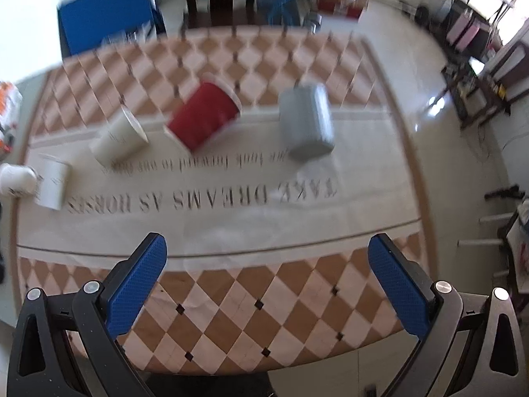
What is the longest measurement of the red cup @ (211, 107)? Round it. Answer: 0.11 m
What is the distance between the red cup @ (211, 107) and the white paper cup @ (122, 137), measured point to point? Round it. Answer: 0.17 m
